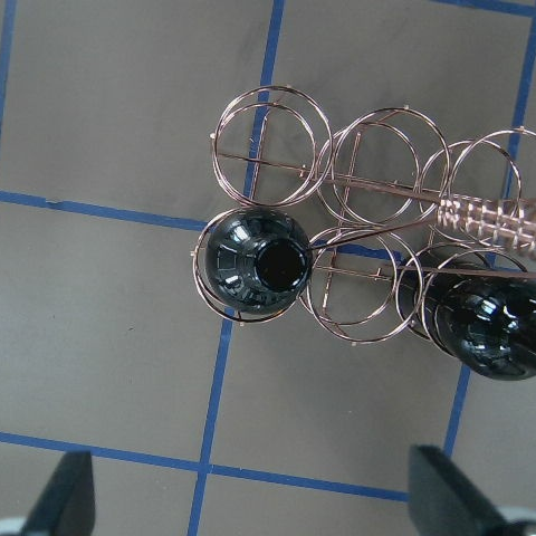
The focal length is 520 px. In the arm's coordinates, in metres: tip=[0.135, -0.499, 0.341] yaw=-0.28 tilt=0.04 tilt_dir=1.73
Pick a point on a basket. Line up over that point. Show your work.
Basket: pixel (381, 182)
Where the gripper would land: (228, 307)
Error right in the picture ≈ 0.144 m
Error up in the picture ≈ 0.117 m
Picture right, in the arm's axes = (cos(yaw), sin(yaw)) = (cos(-0.28), sin(-0.28)) = (0.961, -0.276)
Picture up, in the arm's axes = (-sin(yaw), cos(yaw)) = (0.276, 0.961)
Move = error right × picture right + error up × picture up = 0.144 × (0.961, -0.276) + 0.117 × (0.276, 0.961) = (0.171, 0.073) m
Goal = tip + move = (0.135, -0.499) + (0.171, 0.073) = (0.306, -0.426) m
Length of the move = √(0.171² + 0.073²) = 0.186 m
Lined up before the move (within 0.02 m)? 0.186 ≥ 0.02, so no
